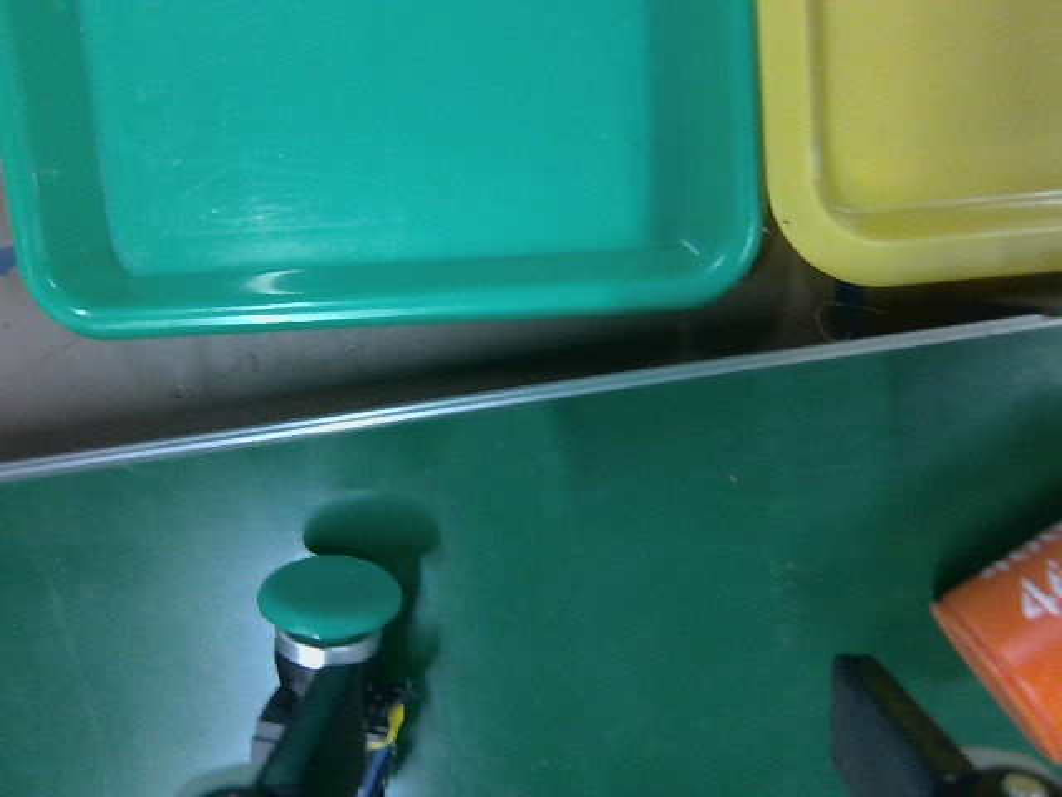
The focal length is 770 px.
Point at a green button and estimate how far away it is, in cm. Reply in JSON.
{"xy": [326, 601], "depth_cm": 20.7}
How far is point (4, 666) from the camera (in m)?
0.22
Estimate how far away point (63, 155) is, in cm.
24.9
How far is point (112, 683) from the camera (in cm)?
21.6
